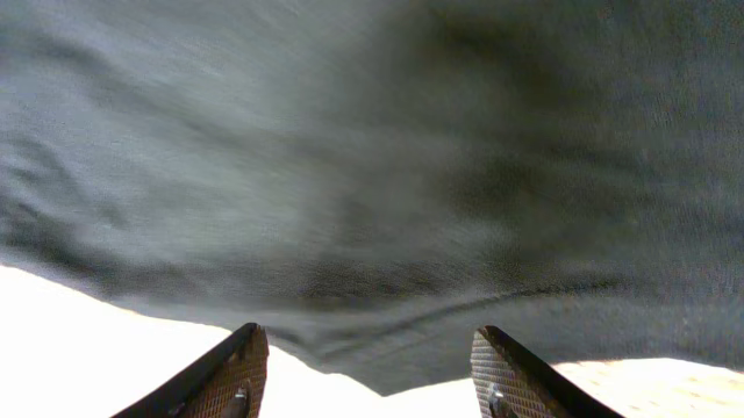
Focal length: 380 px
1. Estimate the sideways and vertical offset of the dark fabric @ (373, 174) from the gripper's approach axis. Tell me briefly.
It's 0.1 cm to the right and 3.3 cm up.
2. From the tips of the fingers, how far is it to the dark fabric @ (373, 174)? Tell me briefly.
The dark fabric @ (373, 174) sits 4.8 cm from the gripper's fingertips.
